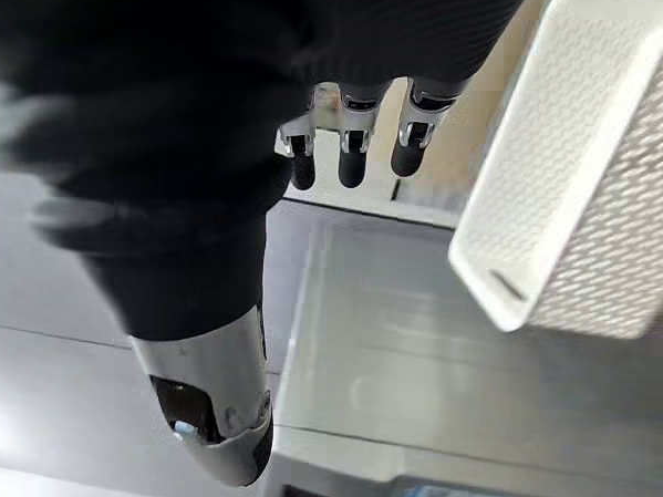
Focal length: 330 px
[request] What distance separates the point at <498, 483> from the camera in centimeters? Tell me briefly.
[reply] It's 32.2 cm away.
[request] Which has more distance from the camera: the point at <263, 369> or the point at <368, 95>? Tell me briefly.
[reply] The point at <368, 95>, I'd say.
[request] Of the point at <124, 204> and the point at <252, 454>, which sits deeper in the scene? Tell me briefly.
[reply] The point at <252, 454> is farther.
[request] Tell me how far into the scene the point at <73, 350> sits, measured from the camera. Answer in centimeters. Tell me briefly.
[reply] That's 91.0 cm.
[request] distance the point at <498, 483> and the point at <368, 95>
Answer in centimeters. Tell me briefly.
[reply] Close to 37.9 cm.
